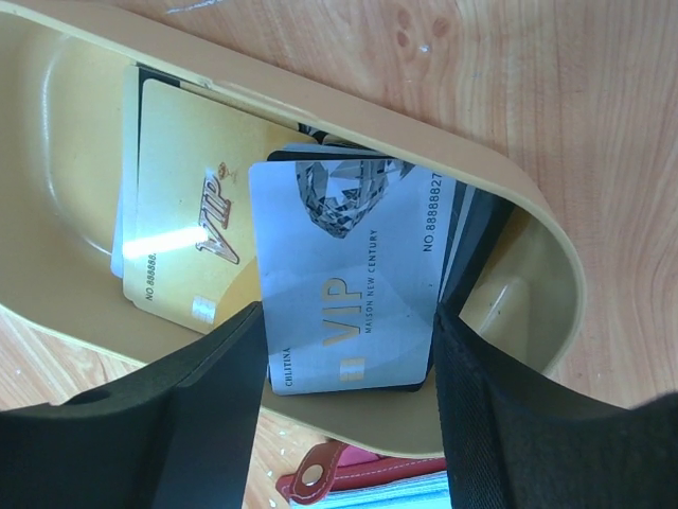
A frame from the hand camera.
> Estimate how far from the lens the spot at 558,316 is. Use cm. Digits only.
12.6
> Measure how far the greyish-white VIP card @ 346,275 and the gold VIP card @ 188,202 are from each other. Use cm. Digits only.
5.7
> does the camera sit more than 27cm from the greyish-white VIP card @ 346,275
nope
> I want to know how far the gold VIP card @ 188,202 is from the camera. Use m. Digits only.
0.147
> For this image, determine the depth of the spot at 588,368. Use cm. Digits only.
17.3
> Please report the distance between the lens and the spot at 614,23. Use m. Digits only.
0.118
